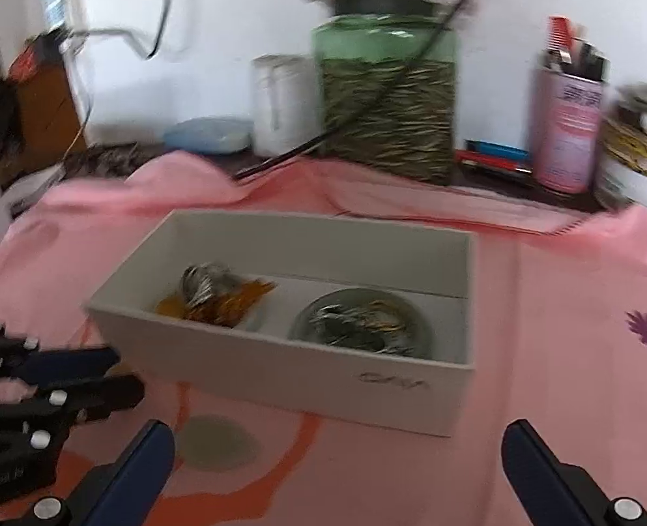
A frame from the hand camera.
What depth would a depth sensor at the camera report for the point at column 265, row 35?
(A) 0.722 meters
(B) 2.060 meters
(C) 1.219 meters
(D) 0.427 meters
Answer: (D)
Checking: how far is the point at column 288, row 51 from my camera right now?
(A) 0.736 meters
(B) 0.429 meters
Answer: (B)
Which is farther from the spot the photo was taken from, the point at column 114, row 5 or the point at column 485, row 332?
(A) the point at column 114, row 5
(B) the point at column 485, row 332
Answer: (A)
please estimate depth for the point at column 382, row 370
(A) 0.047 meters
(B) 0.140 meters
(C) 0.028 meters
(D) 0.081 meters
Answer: (B)
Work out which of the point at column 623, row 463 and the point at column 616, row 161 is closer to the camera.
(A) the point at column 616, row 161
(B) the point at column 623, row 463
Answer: (B)
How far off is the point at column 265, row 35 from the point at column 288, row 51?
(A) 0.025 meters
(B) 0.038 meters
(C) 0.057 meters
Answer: (B)
